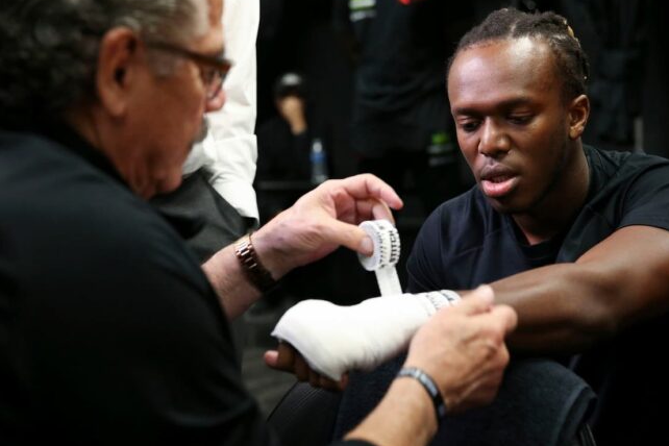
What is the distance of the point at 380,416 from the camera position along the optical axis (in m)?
1.03

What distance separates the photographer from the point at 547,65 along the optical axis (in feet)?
5.79

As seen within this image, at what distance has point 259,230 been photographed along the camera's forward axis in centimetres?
159

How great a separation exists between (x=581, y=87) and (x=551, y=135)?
0.15m

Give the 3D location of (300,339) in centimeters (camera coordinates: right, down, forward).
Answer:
(-4, 15, 119)

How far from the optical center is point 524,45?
176 cm

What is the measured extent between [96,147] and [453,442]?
1.95 ft

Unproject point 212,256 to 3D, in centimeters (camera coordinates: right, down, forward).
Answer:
(-22, 6, 167)

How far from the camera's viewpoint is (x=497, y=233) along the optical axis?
182 cm

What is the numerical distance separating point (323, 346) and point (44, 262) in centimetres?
42

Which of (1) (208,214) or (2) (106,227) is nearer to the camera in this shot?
(2) (106,227)

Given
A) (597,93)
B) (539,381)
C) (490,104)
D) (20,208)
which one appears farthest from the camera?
(597,93)

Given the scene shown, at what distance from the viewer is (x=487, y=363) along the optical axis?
3.69 feet

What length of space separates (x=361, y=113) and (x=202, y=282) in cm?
309

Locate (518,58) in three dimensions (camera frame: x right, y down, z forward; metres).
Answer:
(0.34, -0.30, 1.75)

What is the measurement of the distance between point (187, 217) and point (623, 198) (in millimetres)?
870

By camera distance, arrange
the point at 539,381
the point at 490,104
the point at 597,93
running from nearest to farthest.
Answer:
the point at 539,381 < the point at 490,104 < the point at 597,93

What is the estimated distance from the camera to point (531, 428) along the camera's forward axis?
1146mm

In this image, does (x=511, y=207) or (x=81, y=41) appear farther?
(x=511, y=207)

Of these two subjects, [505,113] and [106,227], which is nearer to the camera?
[106,227]

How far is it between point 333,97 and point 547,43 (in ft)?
15.8

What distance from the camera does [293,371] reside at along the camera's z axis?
1.26 metres

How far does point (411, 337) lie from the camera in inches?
47.8
